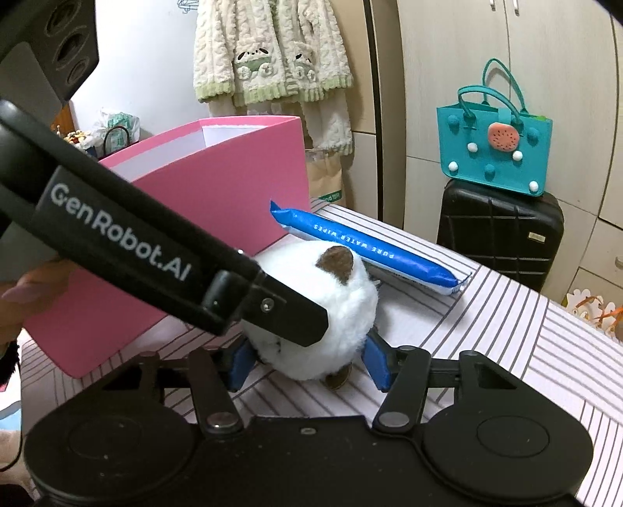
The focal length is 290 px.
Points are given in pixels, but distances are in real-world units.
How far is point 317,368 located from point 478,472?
0.10 metres

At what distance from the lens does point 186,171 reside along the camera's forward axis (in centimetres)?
18.6

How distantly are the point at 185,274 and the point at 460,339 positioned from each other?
0.18m

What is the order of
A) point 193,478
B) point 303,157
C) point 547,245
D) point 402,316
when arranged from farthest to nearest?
point 547,245, point 303,157, point 402,316, point 193,478

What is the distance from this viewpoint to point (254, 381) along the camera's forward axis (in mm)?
169

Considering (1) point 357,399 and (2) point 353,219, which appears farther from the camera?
(2) point 353,219

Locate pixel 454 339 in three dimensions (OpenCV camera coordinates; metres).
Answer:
(0.100, 0.047, 0.175)

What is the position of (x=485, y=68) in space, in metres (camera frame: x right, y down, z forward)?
(0.507, -0.571, 0.553)

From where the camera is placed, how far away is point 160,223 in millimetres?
55

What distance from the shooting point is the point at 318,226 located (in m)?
0.17

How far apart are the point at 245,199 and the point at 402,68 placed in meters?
0.89

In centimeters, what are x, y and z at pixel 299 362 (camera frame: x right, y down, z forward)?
(-0.3, 4.2, 12.7)

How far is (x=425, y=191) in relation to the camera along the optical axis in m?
0.96

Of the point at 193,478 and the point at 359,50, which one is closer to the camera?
the point at 193,478

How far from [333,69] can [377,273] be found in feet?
3.19

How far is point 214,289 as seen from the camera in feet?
0.22

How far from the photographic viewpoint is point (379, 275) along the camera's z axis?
232mm

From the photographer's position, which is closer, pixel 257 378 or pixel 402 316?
pixel 257 378

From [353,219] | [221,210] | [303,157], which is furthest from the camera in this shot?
[353,219]

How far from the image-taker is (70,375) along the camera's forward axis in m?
0.16

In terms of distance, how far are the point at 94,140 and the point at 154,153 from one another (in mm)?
988

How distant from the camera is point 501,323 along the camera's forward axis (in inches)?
6.96

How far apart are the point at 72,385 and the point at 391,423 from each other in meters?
0.25
